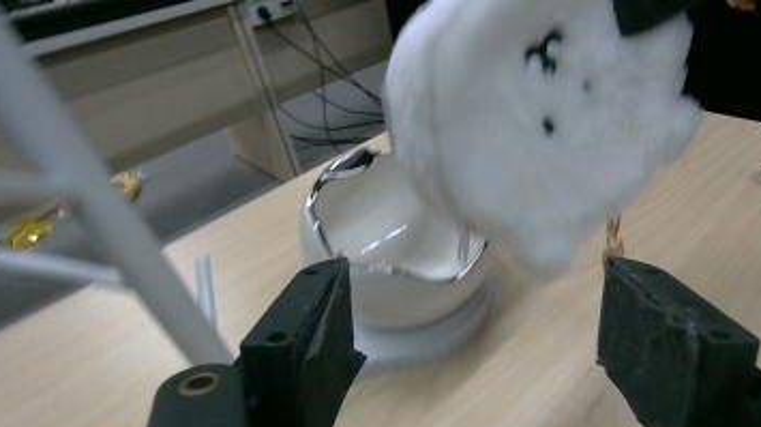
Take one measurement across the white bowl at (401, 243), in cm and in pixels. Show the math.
True size ≈ 15.0 cm
Opposite edges: (340, 158), (452, 348)
Size in pixels = √((452 − 340)² + (348 − 158)²) = 221 px
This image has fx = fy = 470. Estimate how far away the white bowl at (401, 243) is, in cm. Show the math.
Distance from the camera = focal length × true size / size in pixels = 470 × 15.0 / 221 = 31.9 cm
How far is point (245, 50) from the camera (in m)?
1.536
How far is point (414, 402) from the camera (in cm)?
30.4
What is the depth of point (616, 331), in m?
0.096
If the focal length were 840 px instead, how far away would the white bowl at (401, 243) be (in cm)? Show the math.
Distance from the camera = focal length × true size / size in pixels = 840 × 15.0 / 221 = 57.0 cm
